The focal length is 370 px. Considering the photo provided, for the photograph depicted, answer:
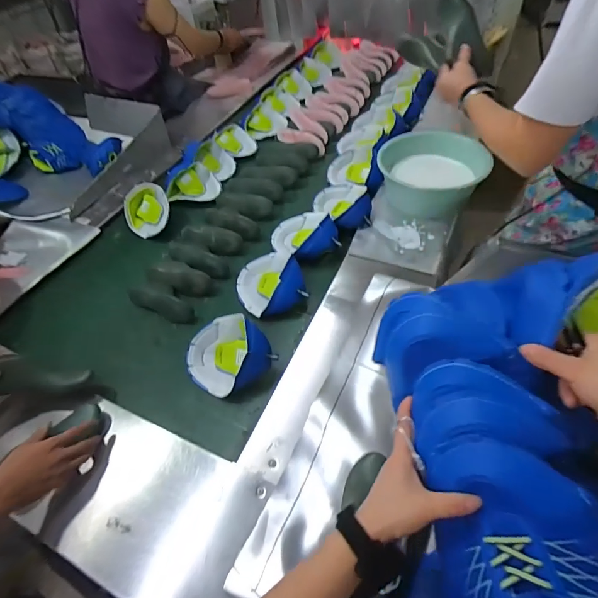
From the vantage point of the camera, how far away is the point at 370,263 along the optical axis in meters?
0.980

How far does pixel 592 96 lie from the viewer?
514 millimetres

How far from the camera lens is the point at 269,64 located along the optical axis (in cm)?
192.4

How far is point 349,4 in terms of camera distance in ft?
5.914

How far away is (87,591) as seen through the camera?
0.623m

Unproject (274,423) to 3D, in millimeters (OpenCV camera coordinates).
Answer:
(-49, 250, 736)

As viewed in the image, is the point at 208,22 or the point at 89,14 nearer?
the point at 89,14

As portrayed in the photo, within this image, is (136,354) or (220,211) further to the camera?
(220,211)

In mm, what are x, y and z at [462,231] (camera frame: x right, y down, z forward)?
(494, -204, 1108)

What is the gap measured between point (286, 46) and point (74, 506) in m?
2.255

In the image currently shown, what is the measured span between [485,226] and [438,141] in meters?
0.279

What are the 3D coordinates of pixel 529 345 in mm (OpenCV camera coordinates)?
(241, 48, 386)

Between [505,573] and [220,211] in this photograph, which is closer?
[505,573]

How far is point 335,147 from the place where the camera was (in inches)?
54.70

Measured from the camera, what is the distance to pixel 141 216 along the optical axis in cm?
117.2

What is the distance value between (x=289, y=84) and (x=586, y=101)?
4.639ft

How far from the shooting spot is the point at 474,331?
0.417 metres

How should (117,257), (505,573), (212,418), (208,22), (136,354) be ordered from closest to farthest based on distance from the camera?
(505,573) < (212,418) < (136,354) < (117,257) < (208,22)

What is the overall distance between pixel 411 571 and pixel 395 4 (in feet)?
7.053

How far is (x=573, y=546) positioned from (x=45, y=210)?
1540mm

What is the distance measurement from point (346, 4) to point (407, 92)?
75.0 centimetres

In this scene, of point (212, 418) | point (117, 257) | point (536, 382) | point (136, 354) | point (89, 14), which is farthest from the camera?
point (89, 14)

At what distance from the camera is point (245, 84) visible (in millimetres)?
1700
